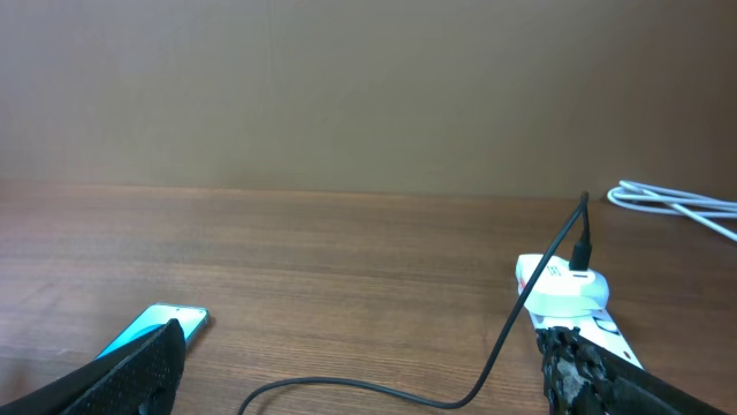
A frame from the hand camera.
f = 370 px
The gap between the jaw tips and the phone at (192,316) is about 31.8 cm.
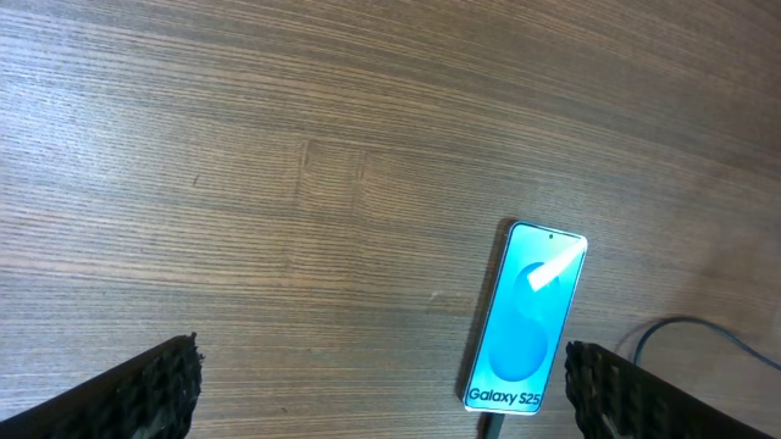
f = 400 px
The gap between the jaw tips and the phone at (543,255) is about 23.1 cm.
